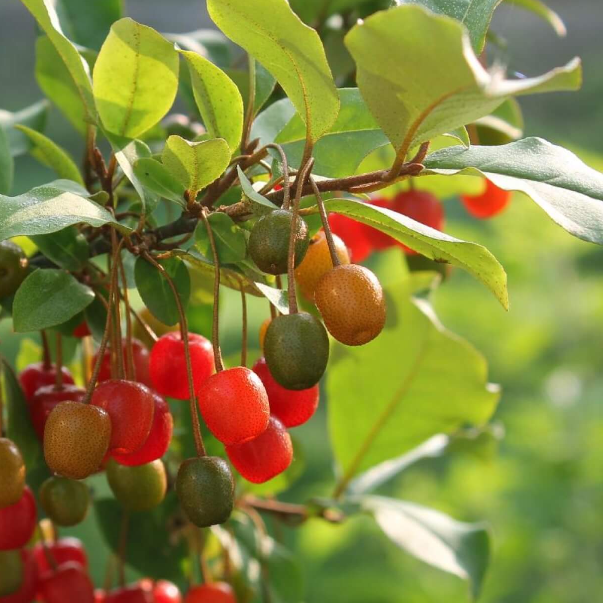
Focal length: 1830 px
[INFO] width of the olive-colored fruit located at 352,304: 1.2 centimeters
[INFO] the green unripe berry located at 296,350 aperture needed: 1.2 centimeters
